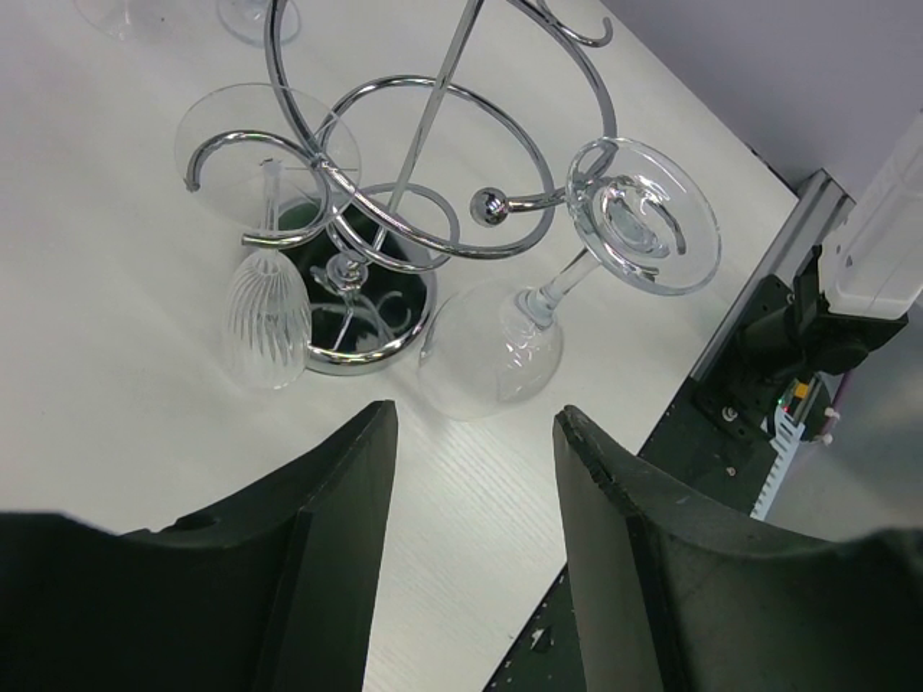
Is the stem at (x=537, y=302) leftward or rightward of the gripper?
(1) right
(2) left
(1)
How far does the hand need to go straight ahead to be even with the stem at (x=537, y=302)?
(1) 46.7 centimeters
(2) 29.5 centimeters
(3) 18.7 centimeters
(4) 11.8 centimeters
(4)
